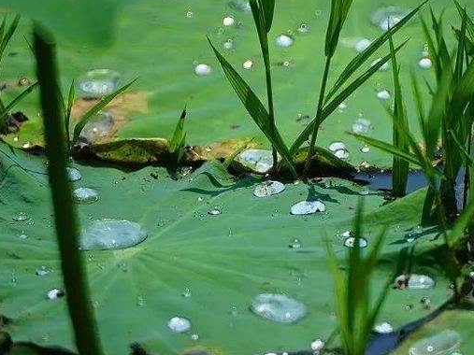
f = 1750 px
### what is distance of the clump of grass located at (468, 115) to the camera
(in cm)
Depth: 152.6 cm.

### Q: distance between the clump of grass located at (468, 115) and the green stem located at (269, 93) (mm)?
200 mm or so.

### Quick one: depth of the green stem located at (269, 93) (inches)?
Around 63.7 in.

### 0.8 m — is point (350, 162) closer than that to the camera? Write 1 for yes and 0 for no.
0

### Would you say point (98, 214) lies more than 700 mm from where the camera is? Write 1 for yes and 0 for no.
1

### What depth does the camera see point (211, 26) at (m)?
It's roughly 1.856 m from the lens.

